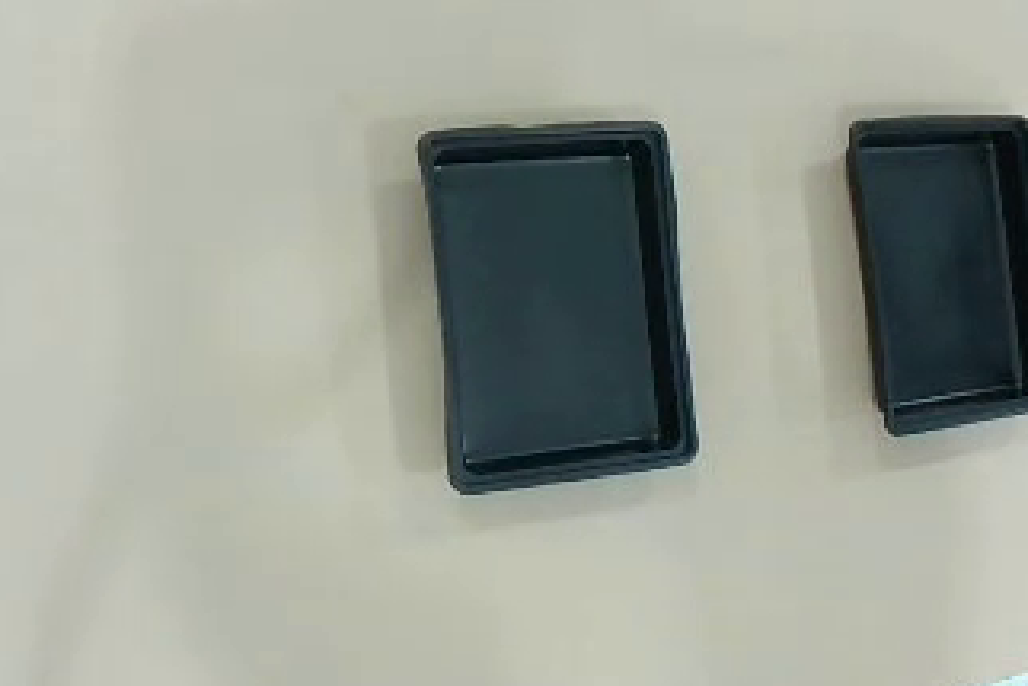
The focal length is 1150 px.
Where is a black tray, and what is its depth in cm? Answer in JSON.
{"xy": [569, 387], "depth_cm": 63.8}
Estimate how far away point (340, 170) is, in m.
0.597
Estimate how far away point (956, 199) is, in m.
0.710
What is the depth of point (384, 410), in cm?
61.1
